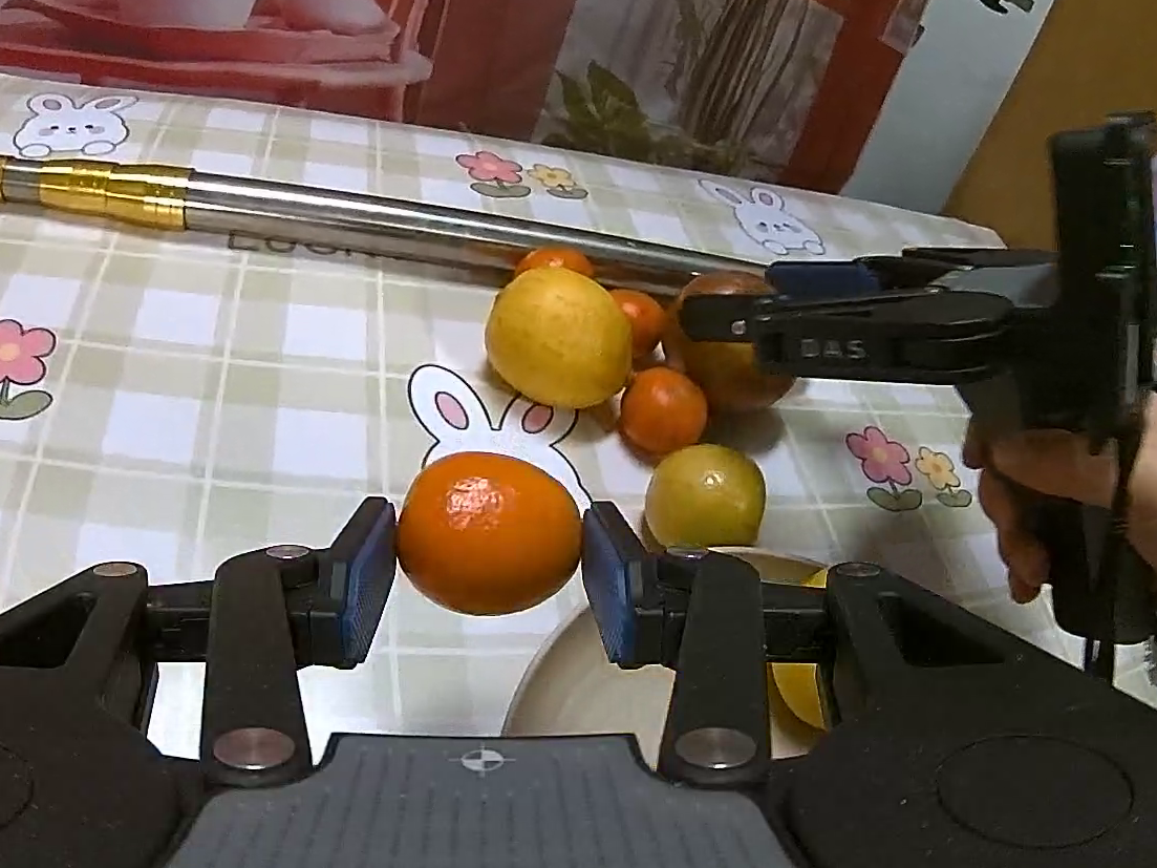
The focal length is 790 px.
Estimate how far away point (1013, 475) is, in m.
0.22
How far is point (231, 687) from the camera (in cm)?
6.9
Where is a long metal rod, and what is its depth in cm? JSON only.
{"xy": [141, 196], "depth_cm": 34.7}
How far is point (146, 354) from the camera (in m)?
0.30
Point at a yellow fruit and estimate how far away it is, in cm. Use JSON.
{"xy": [560, 338], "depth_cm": 31.0}
